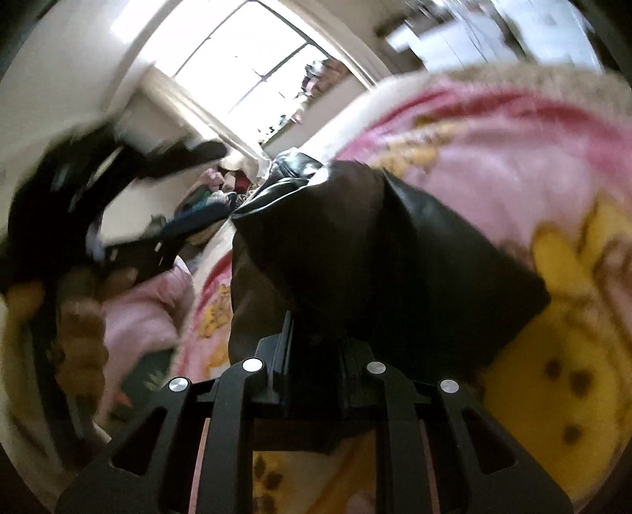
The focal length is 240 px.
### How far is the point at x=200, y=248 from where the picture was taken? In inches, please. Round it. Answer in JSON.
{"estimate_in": 84}

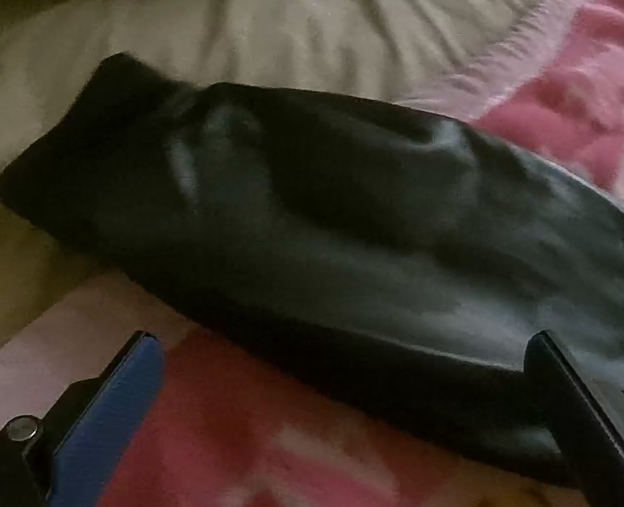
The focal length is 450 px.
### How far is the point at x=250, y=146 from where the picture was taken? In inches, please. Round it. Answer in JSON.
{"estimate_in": 7}

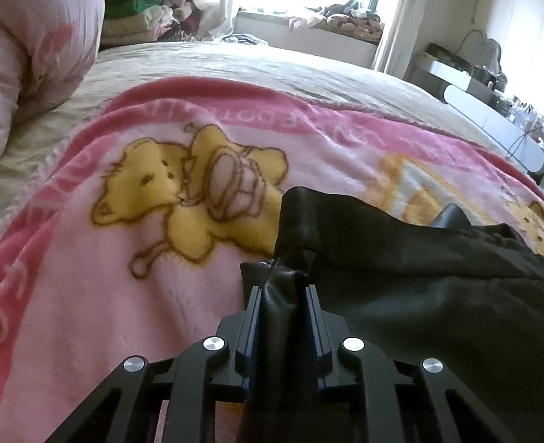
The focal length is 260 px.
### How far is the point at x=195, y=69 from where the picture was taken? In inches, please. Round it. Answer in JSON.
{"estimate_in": 25}

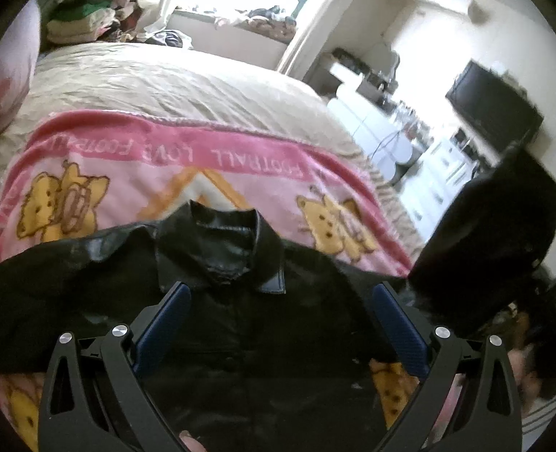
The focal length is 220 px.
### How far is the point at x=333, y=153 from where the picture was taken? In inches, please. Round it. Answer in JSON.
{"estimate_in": 30}

